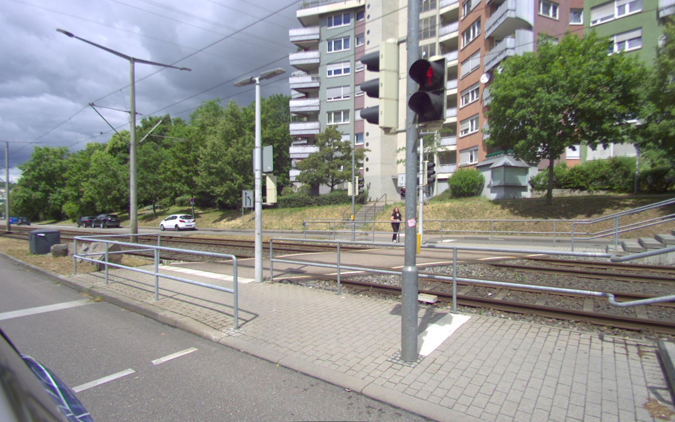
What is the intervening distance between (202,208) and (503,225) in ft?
136

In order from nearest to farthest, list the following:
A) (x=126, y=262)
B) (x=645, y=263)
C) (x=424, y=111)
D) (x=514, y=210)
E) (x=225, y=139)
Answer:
(x=424, y=111)
(x=645, y=263)
(x=126, y=262)
(x=514, y=210)
(x=225, y=139)

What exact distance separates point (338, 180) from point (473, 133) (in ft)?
42.4

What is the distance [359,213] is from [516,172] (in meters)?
11.8

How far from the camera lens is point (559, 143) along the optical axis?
16.5 meters

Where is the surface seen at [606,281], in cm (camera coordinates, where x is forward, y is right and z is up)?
(686, 537, -136)

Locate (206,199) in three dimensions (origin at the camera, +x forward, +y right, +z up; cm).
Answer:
(4845, -1734, 137)

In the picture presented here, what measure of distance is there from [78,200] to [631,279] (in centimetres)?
7114

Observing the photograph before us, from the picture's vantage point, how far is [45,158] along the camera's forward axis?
67.6 meters

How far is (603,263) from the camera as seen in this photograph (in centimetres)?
882

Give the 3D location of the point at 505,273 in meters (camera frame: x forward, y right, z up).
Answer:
(7.88, 3.90, -1.40)

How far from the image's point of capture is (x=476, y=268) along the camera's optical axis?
8397mm

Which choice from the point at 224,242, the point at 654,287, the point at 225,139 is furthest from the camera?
the point at 225,139

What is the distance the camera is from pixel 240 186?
1319 inches

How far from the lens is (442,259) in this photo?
9751 millimetres

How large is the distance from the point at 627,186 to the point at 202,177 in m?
32.5

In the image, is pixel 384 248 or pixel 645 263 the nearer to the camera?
pixel 645 263

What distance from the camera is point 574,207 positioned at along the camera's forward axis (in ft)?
60.7

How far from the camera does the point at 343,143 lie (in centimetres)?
3550

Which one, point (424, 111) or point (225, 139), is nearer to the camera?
point (424, 111)

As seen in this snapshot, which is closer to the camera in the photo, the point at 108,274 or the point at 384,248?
the point at 108,274

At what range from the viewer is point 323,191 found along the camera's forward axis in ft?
139

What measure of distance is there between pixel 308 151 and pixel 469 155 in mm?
18540
